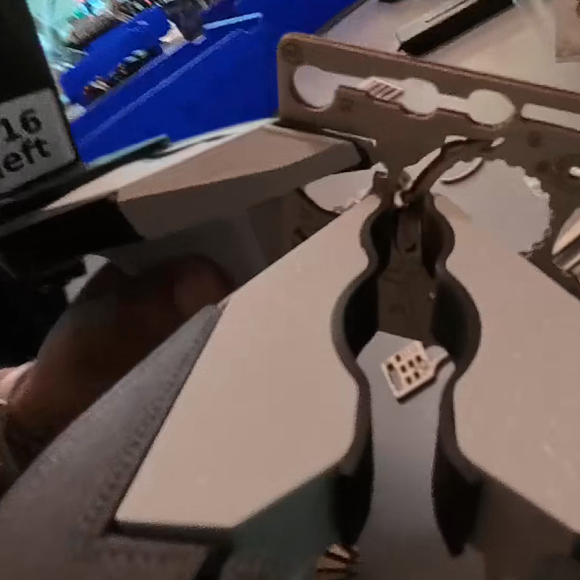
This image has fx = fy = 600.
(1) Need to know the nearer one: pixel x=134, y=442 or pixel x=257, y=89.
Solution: Pixel x=134, y=442.
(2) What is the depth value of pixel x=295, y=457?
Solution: 0.074m.
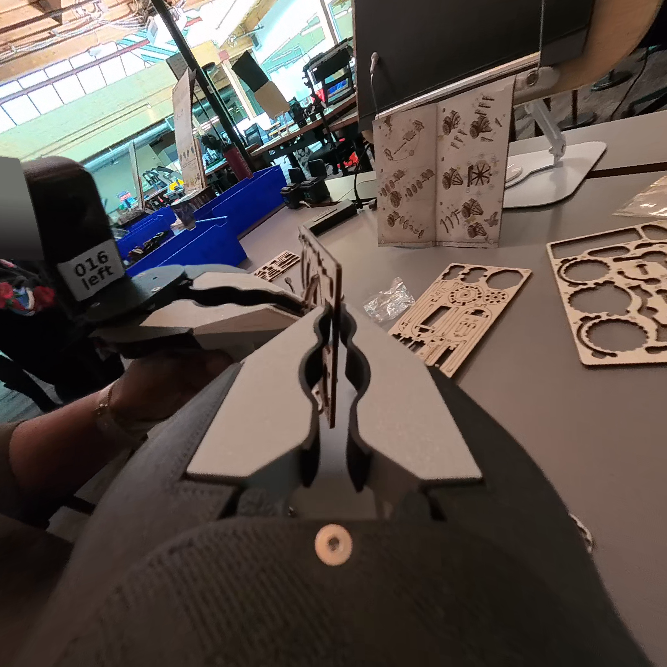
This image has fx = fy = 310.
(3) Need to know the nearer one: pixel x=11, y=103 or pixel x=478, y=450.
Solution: Pixel x=478, y=450.
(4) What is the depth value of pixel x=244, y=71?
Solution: 2.414m.
